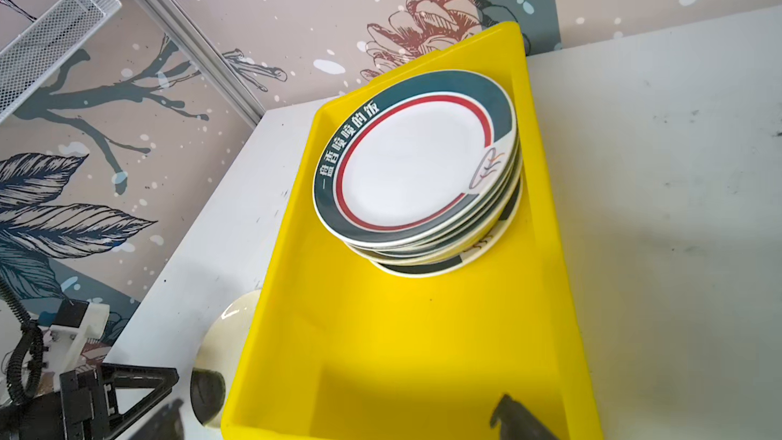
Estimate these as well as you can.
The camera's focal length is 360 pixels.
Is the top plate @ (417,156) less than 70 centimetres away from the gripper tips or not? Yes.
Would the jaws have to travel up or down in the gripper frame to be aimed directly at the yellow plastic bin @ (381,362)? It's down in the gripper's frame.
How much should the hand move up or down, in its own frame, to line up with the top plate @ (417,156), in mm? It's 28 millimetres down in the gripper's frame.
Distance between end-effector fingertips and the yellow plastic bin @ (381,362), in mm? I estimate 253 millimetres.
